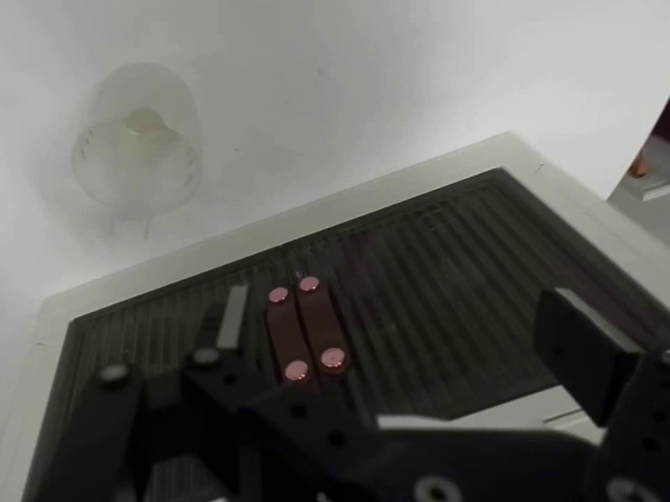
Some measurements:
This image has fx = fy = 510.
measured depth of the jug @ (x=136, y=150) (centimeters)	39.3
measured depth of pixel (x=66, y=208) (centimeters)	40.8
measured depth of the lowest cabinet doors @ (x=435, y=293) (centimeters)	33.2
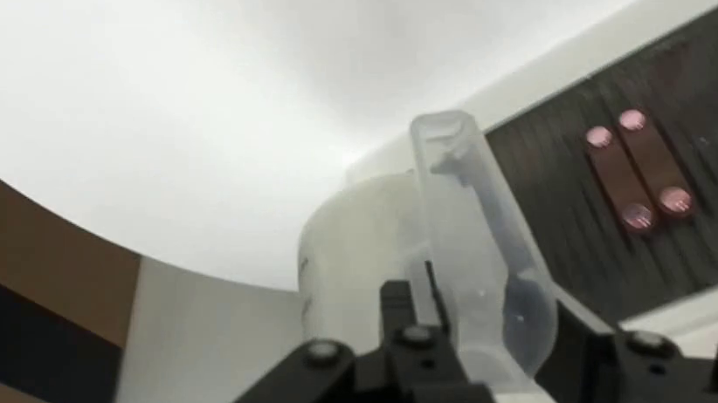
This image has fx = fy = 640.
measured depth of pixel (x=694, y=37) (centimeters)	45.3
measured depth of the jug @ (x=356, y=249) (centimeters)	19.1
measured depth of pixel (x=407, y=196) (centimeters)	20.1
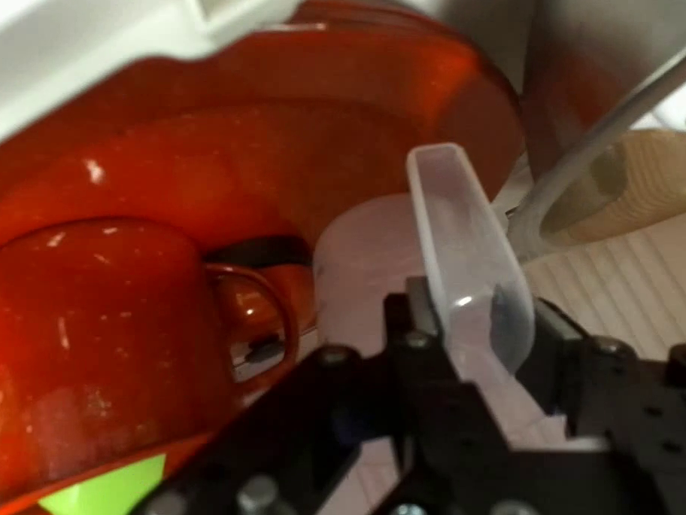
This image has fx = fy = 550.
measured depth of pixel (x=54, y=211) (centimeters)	18.1
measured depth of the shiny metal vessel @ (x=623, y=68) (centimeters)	11.2
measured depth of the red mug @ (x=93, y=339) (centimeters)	17.1
